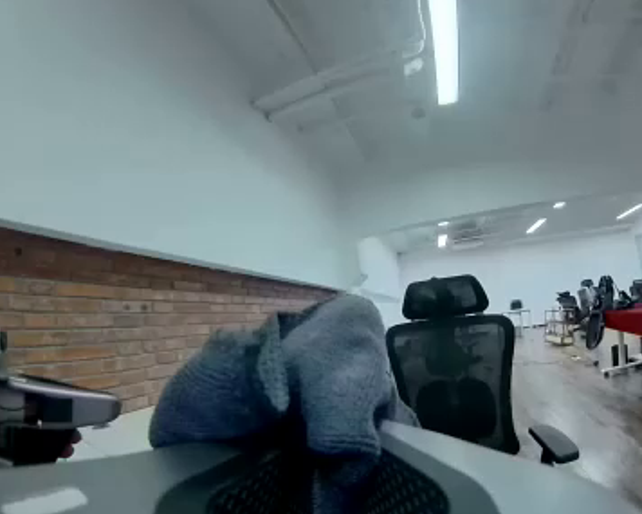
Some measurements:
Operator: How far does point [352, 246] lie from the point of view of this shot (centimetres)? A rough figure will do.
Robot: 330 centimetres
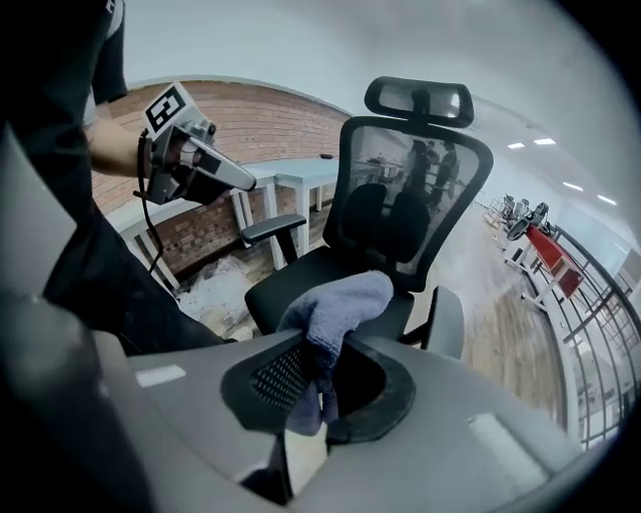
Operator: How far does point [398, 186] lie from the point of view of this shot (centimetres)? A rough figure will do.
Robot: 44 centimetres
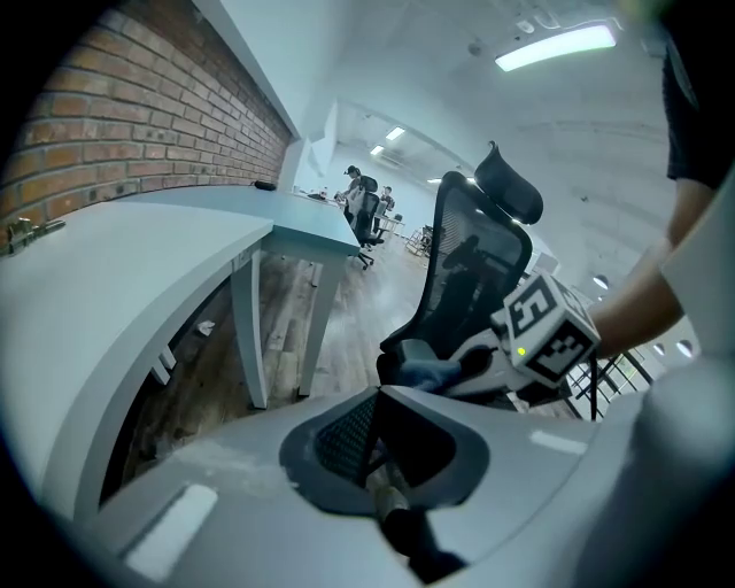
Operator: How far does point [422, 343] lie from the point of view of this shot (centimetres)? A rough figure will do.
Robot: 35 centimetres
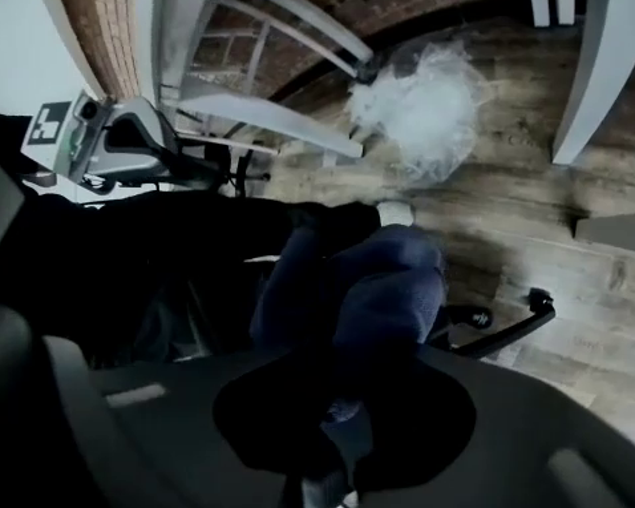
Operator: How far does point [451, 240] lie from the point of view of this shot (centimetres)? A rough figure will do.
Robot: 56 centimetres
